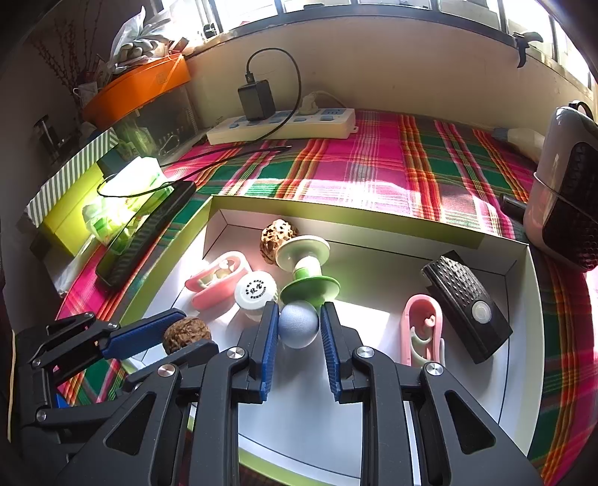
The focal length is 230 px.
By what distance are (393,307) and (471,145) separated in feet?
0.993

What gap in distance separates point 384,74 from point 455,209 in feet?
0.979

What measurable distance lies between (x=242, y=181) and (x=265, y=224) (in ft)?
0.330

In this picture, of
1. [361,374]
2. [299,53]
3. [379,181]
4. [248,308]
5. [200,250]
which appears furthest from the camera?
[299,53]

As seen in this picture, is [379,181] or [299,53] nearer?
[379,181]

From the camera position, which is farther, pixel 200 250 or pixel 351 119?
pixel 351 119

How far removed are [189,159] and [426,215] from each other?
1.224ft

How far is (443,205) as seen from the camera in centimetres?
17.5

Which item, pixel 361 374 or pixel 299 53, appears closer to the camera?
pixel 361 374

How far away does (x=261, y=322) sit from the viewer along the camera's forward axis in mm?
101

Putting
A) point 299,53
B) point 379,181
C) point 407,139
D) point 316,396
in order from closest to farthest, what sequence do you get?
point 316,396 → point 379,181 → point 407,139 → point 299,53

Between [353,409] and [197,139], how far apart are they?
0.532 m

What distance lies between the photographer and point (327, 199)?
0.664 feet

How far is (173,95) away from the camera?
35.7 cm

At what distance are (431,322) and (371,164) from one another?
0.613 ft

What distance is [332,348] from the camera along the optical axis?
0.083m

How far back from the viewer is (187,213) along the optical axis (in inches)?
9.24

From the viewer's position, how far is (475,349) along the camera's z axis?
0.086 m

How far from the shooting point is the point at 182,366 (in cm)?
9.1

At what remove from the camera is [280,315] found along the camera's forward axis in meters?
0.117

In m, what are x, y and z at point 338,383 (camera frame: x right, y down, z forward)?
(0.014, 0.046, 0.069)

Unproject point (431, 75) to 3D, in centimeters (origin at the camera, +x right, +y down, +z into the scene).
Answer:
(23.0, -30.0, 25.7)

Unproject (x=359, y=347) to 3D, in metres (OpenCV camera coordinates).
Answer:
(0.024, 0.037, 0.081)
